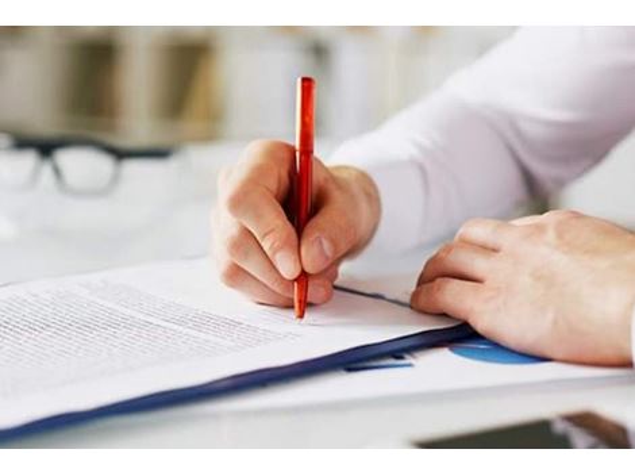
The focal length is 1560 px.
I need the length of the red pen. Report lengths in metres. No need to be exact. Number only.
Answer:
0.14
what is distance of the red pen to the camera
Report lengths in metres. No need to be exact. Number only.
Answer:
0.88
